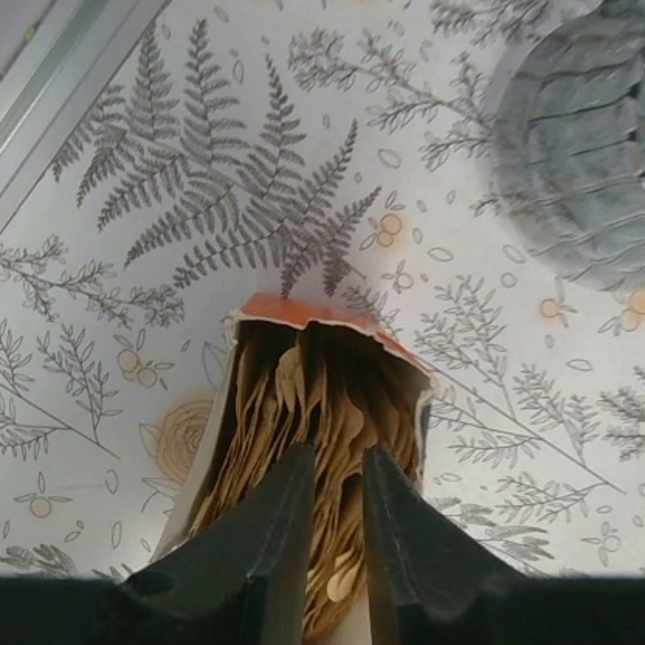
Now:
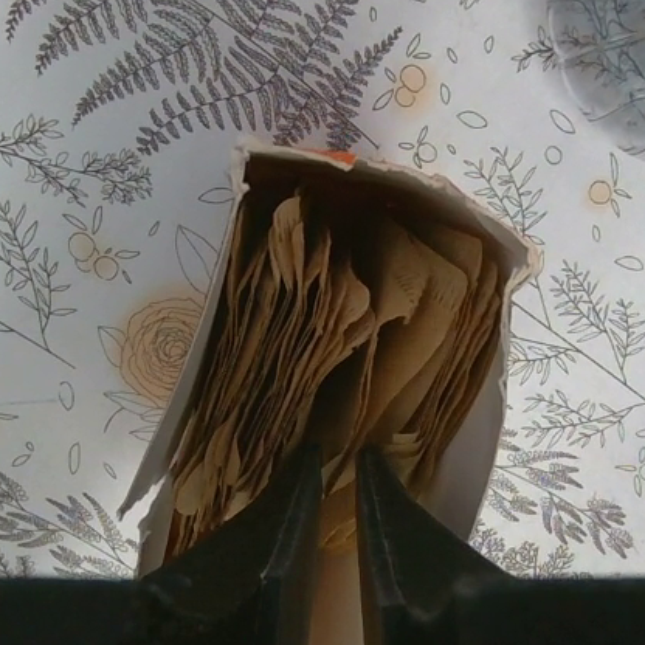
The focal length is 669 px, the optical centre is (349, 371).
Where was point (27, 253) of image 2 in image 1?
[84, 366]
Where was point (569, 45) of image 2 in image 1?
[513, 198]
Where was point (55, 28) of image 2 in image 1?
[113, 197]
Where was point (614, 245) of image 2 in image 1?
[565, 350]
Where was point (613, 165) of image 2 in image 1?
[558, 286]
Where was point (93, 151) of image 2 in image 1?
[139, 286]
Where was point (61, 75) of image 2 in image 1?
[116, 230]
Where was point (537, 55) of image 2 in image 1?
[489, 203]
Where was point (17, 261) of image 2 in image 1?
[77, 372]
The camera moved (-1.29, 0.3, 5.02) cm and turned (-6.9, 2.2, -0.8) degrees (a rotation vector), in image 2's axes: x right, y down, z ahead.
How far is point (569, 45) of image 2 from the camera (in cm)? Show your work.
Match in image 1: (513, 198)
Lens distortion: small
Without the rotation = (513, 198) rotated by (6.9, -2.2, 0.8) degrees = (495, 113)
Shift in x = 495 − 569 = -74 px
Pixels from centre = 495 − 349 = 146 px
Depth = (focal length × move right − pixels from centre × move ahead) ÷ shift = (669 × (-1.29) − 146 × 5.02) ÷ (-74) = (-863.01 − 732.92) ÷ (-74) = -1595.93 ÷ (-74) = 21.6 cm
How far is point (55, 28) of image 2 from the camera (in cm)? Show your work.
Match in image 1: (113, 197)
Lens distortion: small
Without the rotation = (113, 197) rotated by (6.9, -2.2, 0.8) degrees = (77, 101)
Shift in y = 101 − 28 = 73 px
Pixels from centre = 101 − 371 = -270 px
Depth = (focal length × move down − pixels from centre × move ahead) ÷ shift = (669 × 0.3 − (-270) × 5.02) ÷ 73 = (200.7 − (-1355.4)) ÷ 73 = 1556.1 ÷ 73 = 21.3 cm
